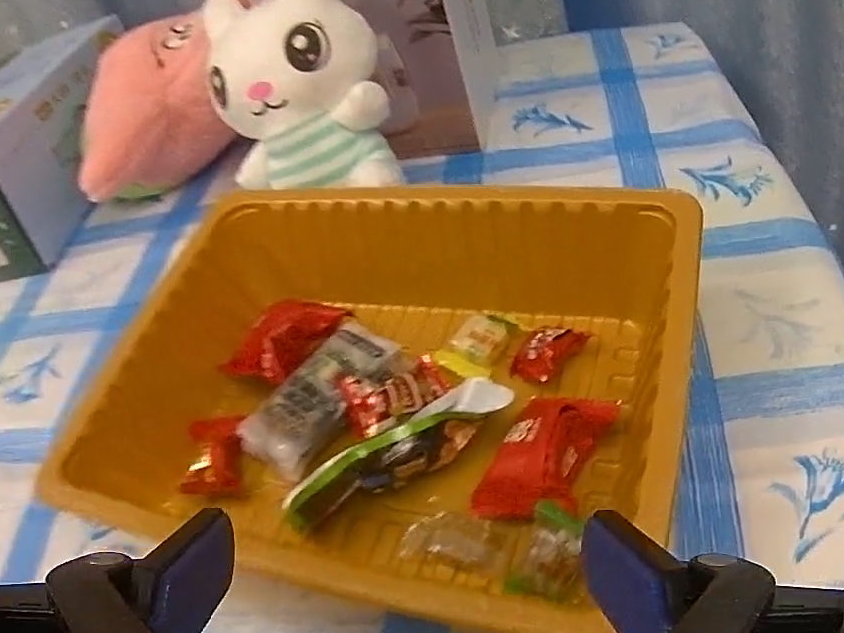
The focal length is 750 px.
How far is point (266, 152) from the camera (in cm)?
46.3
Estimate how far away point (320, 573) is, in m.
0.252
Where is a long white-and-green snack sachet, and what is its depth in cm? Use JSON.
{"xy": [401, 443], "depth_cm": 32.5}
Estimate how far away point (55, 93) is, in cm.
58.7
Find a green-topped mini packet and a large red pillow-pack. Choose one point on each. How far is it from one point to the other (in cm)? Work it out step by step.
Green-topped mini packet: at (551, 548), depth ≈ 27.7 cm
Large red pillow-pack: at (541, 453), depth ≈ 30.2 cm
Offset in the image plane ≈ 3.3 cm
Depth offset = 30.2 - 27.7 = 2.5 cm
Distance = √(offset in the image plane² + depth offset²) = √(3.3² + 2.5²) = 4.1 cm
